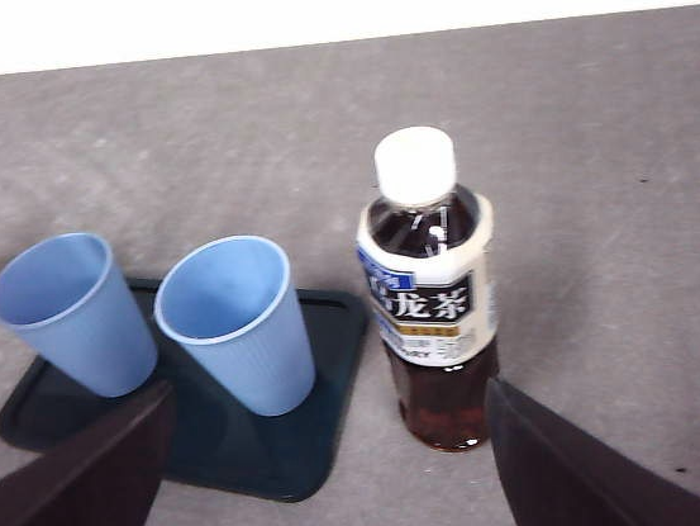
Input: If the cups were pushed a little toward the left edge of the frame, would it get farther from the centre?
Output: Yes
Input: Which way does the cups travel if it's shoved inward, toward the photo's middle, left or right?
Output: Right
